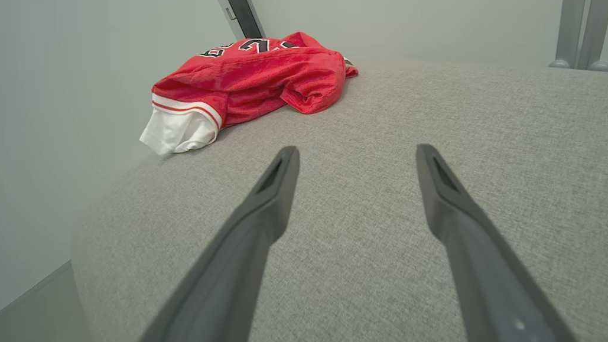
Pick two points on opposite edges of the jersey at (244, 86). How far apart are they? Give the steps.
Physical size ≈ 27.2 cm
Opposite edges: (150, 116), (343, 56)
Apparent size = sqrt((343 - 150)^2 + (116 - 56)^2) = 202 px
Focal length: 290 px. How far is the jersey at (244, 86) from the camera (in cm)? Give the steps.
Distance from the camera = focal length * physical size / apparent size = 290 * 27.2 / 202 = 39.0 cm
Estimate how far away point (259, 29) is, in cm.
114.2
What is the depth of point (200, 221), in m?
0.28
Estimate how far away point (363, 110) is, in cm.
34.6
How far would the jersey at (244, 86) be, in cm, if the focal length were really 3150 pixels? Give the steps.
Distance from the camera = focal length * physical size / apparent size = 3150 * 27.2 / 202 = 424.2 cm
